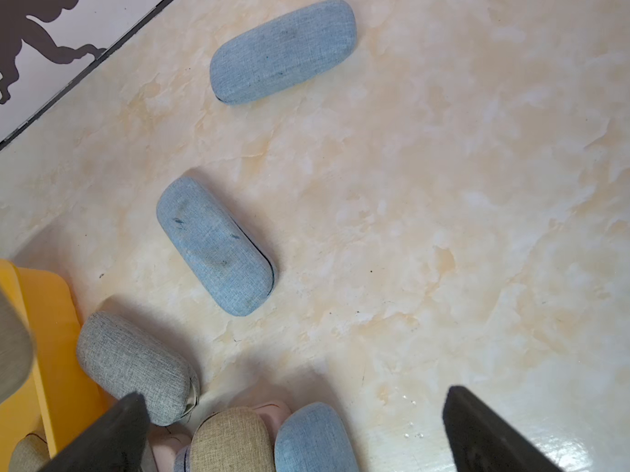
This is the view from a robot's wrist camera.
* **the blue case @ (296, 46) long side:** 16 cm
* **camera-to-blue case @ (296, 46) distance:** 30 cm
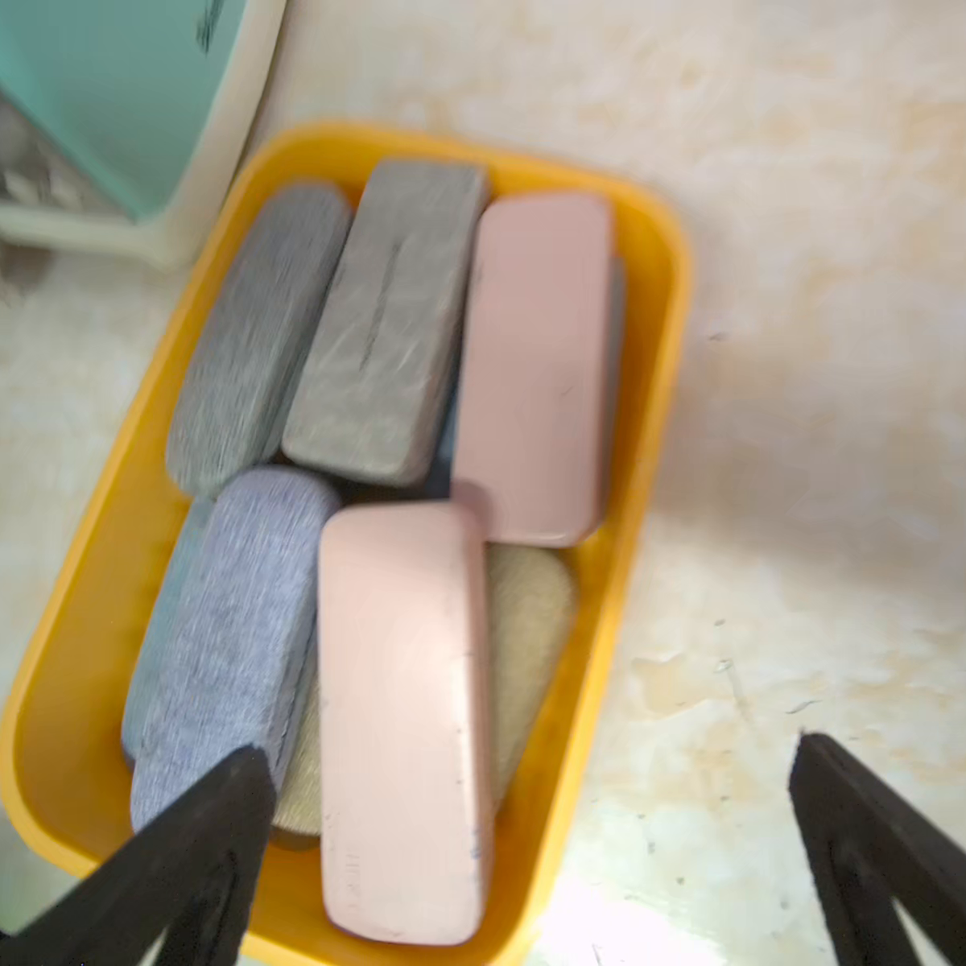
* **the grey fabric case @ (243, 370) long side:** 16 cm
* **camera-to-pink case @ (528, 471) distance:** 25 cm
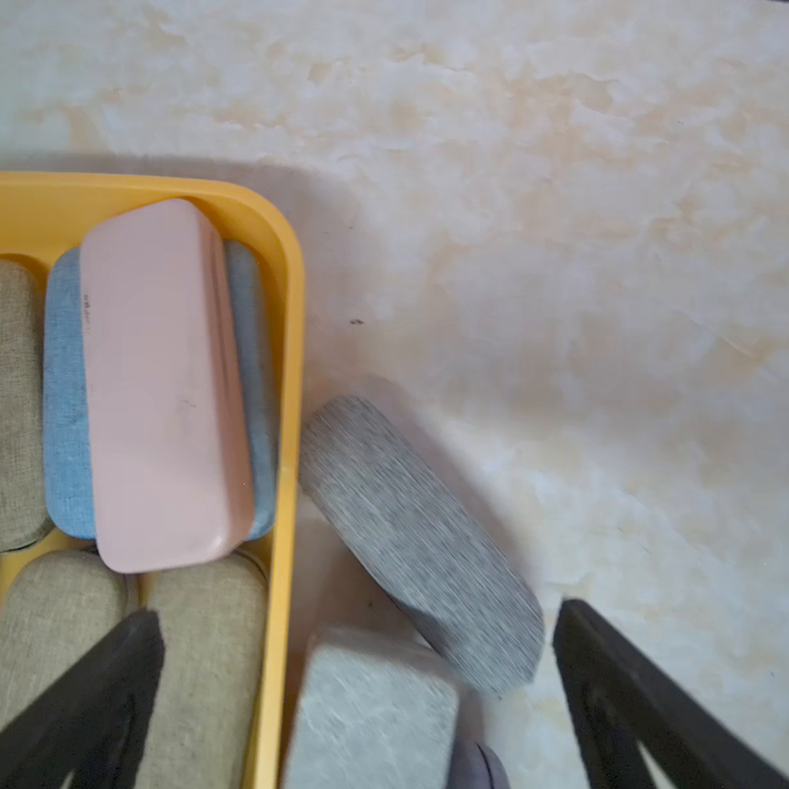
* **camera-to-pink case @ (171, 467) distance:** 20 cm
